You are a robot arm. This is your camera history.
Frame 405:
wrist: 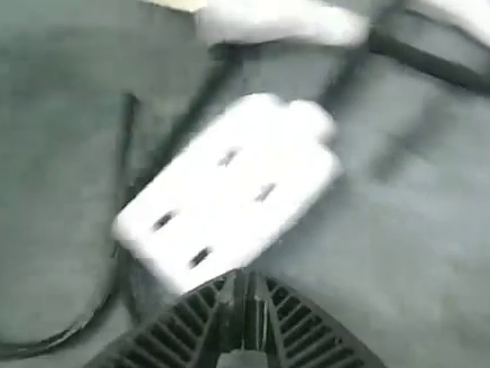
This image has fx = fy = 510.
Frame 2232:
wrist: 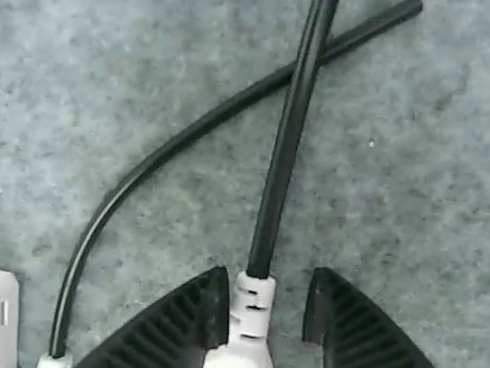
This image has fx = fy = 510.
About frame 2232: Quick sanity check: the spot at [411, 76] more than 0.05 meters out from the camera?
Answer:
Yes
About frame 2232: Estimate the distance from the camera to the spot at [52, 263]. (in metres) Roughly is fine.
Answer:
Roughly 0.14 meters
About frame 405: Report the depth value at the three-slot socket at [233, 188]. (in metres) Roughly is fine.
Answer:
Roughly 0.14 meters
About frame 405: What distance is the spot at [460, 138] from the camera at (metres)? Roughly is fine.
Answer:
Roughly 0.15 meters
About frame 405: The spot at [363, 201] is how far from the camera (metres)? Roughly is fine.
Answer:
Roughly 0.15 meters
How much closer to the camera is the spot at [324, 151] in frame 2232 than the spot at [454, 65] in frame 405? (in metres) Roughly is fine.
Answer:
0.04 meters
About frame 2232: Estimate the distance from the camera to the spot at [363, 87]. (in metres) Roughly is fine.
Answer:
Roughly 0.12 meters
